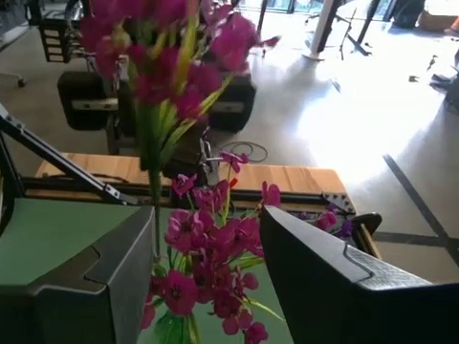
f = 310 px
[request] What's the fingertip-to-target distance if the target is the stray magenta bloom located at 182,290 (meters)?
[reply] 0.153m.
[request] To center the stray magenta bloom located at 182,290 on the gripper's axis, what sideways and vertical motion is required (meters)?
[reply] Left by 0.014m, down by 0.118m.
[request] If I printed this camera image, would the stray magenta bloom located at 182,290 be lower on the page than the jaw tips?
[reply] Yes.
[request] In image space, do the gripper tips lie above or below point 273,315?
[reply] Above.
